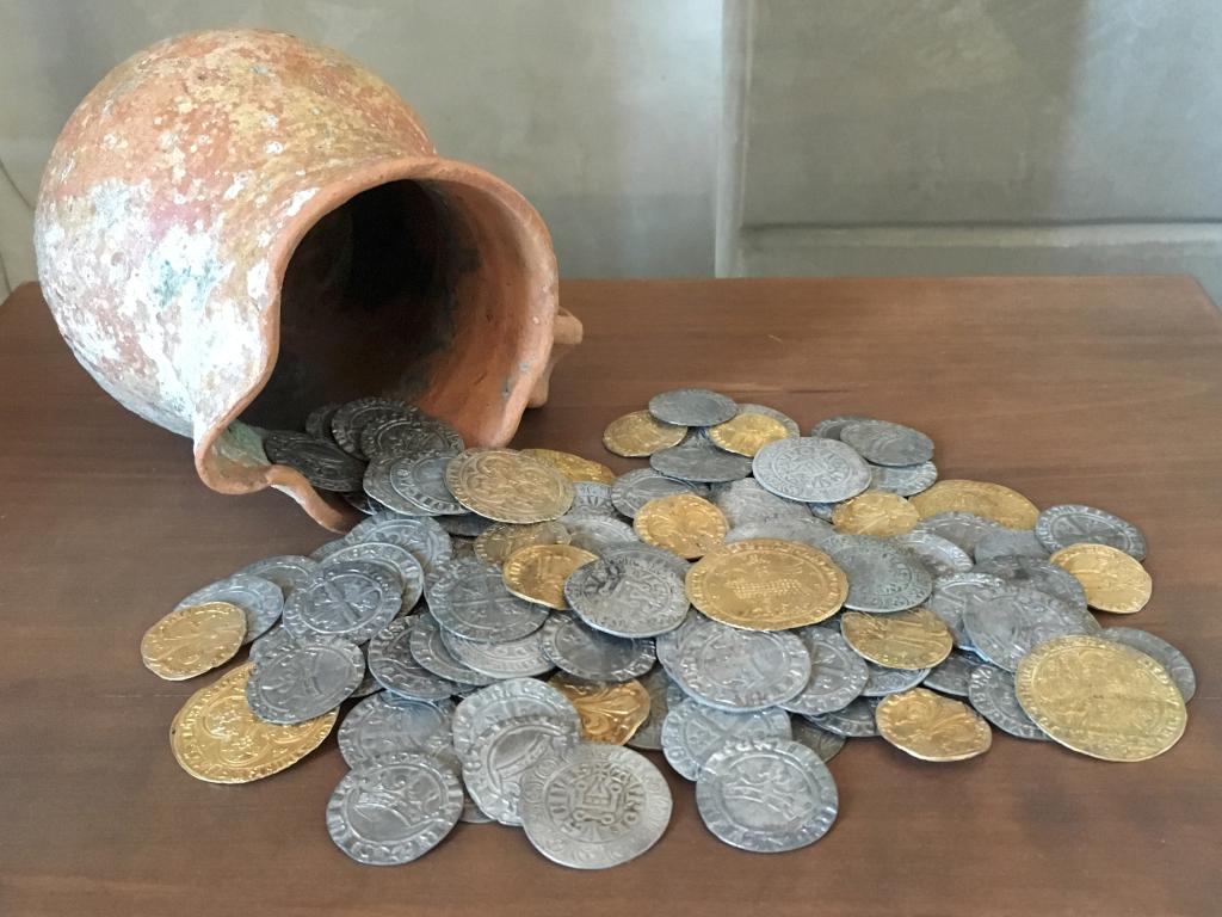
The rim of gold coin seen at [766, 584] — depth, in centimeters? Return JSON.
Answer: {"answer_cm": 30.0}
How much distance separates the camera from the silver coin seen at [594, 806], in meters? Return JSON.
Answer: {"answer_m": 0.263}
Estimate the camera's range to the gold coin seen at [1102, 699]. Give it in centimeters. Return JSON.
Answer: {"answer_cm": 28.0}
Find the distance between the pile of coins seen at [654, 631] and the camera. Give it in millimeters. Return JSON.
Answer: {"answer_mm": 289}
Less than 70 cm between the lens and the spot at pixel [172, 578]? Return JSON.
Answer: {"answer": true}
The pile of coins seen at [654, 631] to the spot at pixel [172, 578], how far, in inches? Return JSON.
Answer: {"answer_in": 3.9}
